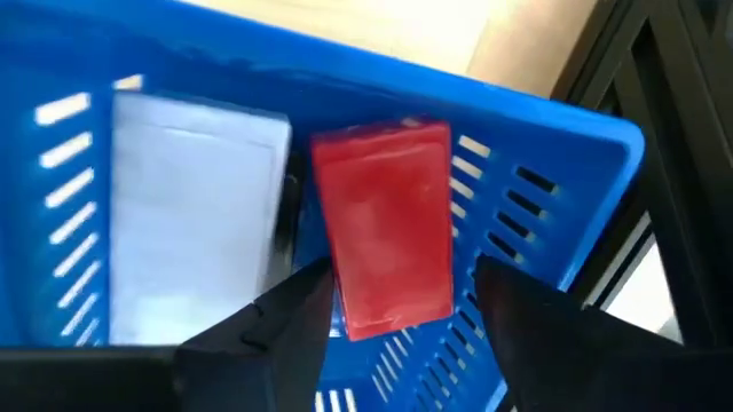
- Which appears later when sweeping across the photo from left to right, the white block located at (196, 218) or the red block located at (384, 218)?
- the red block
- For someone behind the camera facing the same way, is the white block located at (196, 218) on their left-hand side?
- yes
